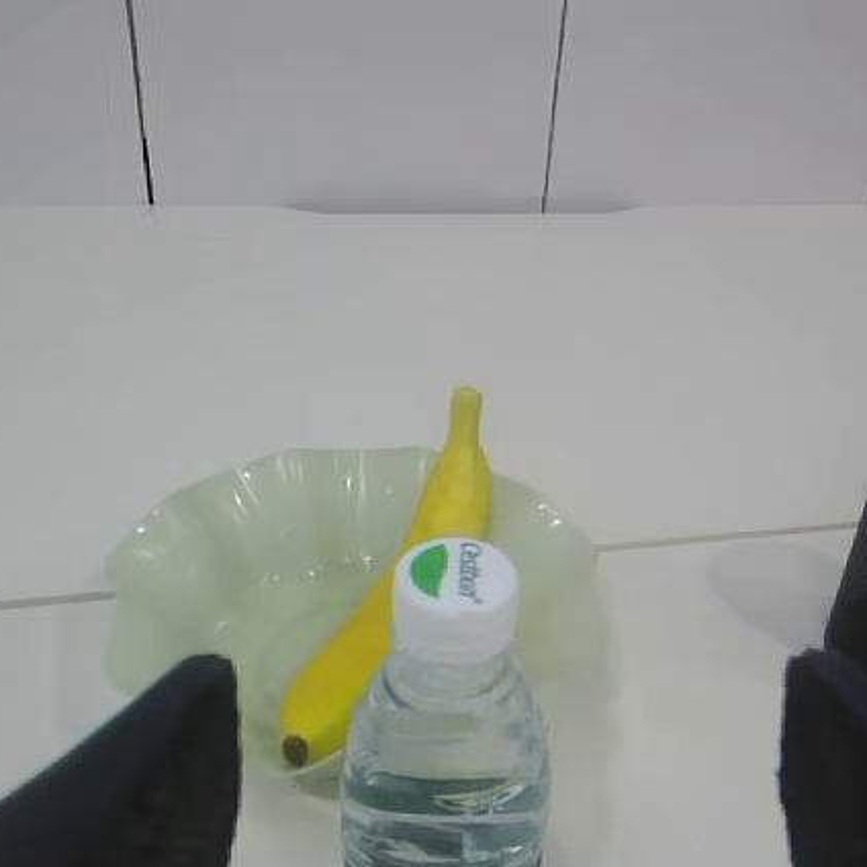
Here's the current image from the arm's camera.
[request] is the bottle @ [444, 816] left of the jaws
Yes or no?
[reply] Yes
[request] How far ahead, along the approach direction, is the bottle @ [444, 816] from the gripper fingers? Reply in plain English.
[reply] Along the tool axis, the bottle @ [444, 816] sits beyond the tool tip by 11.3 centimetres.
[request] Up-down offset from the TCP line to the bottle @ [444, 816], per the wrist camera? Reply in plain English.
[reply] In the eye-in-hand camera, the up/down gap between the gripper's aim and the bottle @ [444, 816] is 11.1 centimetres down.
